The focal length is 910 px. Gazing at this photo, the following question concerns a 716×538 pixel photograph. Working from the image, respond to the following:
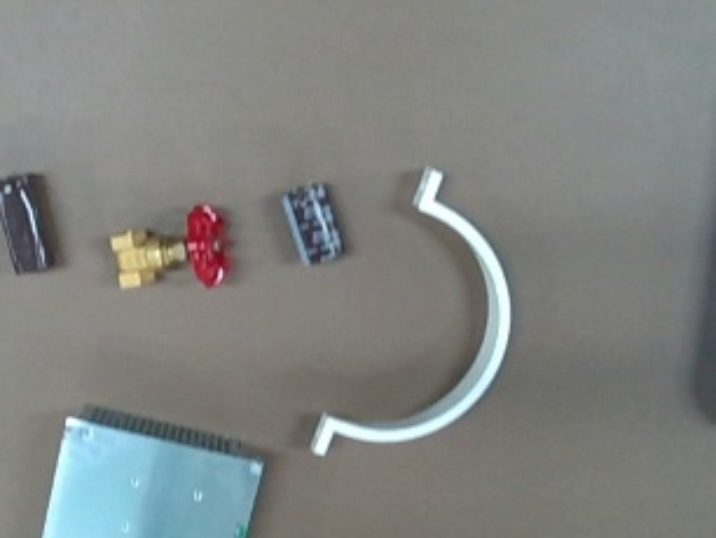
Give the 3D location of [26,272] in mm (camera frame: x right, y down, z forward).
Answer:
(-212, 2, 560)

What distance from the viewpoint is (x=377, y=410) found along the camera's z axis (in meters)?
0.622

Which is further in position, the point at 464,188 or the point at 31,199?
the point at 464,188

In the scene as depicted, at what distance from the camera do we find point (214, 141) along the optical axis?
0.582m

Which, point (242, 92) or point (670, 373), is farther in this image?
point (670, 373)

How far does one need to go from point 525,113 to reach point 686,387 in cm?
21.8

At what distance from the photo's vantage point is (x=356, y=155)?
596 millimetres

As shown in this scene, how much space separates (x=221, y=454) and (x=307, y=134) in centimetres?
21.4

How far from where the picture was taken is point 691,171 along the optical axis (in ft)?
2.056

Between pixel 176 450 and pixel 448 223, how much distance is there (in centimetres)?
22.4

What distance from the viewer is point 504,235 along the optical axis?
2.022 feet

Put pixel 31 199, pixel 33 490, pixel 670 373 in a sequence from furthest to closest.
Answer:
pixel 670 373
pixel 33 490
pixel 31 199

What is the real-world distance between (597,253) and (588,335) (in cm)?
5.5

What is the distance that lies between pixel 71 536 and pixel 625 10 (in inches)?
19.29

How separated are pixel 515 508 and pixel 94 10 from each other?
438 mm

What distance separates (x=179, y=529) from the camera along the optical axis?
575 millimetres

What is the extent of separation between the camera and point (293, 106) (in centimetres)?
58.6

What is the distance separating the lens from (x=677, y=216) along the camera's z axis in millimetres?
630

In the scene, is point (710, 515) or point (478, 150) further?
point (710, 515)

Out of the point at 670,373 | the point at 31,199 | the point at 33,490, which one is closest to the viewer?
the point at 31,199

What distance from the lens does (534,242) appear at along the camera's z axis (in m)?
0.620

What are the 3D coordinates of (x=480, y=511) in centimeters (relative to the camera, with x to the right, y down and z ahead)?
(8.4, 16.9, 64.2)

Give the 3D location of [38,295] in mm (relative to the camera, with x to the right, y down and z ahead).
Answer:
(-212, 18, 580)
